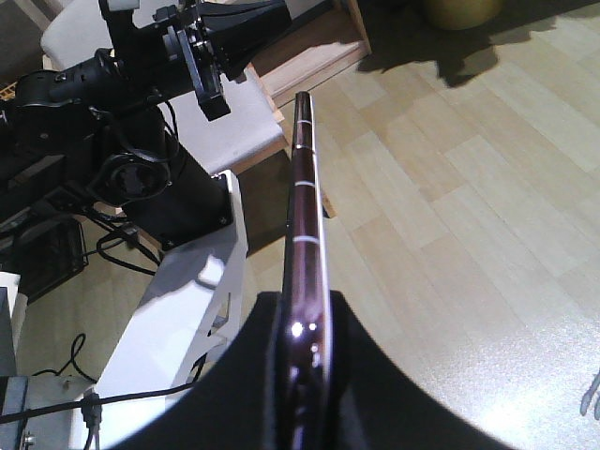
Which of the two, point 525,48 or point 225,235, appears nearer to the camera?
point 225,235

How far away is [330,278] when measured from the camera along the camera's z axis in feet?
4.42

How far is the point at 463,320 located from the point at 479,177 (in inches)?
17.24

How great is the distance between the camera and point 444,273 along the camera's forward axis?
124.3 cm

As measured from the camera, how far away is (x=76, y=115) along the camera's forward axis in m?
0.39

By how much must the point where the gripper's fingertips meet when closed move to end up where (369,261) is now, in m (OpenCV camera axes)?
(0.180, 0.111, 1.221)

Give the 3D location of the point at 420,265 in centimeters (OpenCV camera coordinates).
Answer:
(30.9, 14.7, 127.7)

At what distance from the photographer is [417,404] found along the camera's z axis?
0.239ft

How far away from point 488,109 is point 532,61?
23.0cm

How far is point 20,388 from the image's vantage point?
44.7 centimetres

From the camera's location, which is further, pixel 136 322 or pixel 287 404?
pixel 136 322

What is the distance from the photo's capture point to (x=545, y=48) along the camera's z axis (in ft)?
5.06

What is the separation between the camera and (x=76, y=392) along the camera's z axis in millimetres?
462

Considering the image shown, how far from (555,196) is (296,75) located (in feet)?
3.36

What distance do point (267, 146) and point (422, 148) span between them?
1.872 feet

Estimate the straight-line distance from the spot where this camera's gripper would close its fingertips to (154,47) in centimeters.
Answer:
32.6

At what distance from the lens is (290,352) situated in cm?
8.7

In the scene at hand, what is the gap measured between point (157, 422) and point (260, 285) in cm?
138.7

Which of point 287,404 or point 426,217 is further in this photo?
point 426,217

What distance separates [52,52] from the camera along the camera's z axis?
4.180ft

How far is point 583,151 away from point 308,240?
1413 millimetres

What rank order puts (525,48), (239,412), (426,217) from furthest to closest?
(525,48)
(426,217)
(239,412)

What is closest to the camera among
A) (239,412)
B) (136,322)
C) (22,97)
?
(239,412)

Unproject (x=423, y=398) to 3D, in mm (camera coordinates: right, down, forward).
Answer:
(18, 30, 75)

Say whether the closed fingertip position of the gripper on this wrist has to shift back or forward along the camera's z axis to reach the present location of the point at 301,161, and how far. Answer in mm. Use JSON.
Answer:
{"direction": "forward", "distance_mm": 36}

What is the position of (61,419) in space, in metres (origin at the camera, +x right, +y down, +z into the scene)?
(-0.231, 0.195, 0.438)

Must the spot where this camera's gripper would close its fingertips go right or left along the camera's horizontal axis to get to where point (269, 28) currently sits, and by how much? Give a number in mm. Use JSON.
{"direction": "left", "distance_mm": 32}
